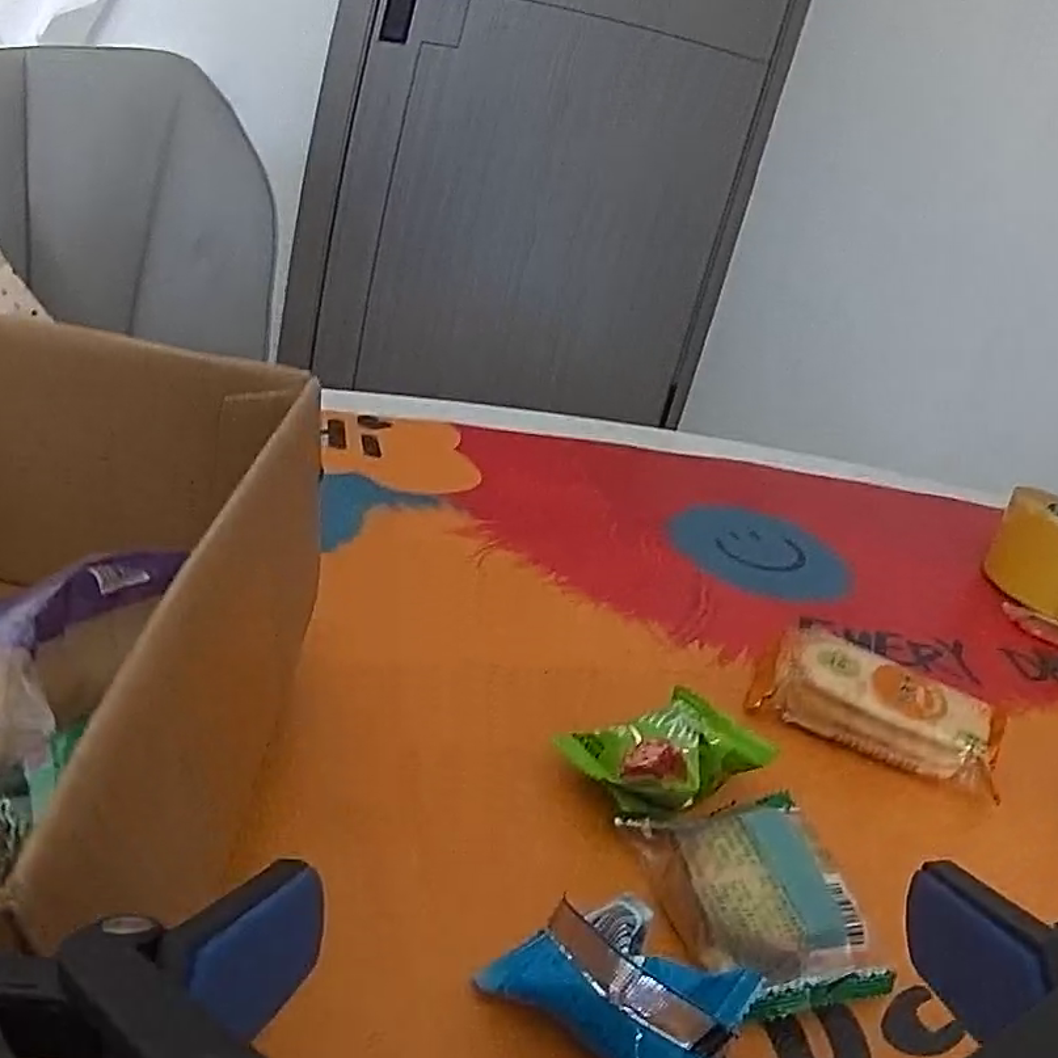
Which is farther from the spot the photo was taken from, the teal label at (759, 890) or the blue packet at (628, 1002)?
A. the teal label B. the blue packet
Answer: A. the teal label
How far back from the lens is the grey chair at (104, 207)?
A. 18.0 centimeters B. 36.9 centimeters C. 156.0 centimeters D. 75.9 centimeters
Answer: D. 75.9 centimeters
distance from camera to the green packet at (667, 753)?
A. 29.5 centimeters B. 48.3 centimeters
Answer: A. 29.5 centimeters
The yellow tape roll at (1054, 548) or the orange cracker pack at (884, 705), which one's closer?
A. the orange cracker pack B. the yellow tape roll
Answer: A. the orange cracker pack
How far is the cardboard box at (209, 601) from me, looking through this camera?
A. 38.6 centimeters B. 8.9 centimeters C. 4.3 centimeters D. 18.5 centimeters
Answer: D. 18.5 centimeters
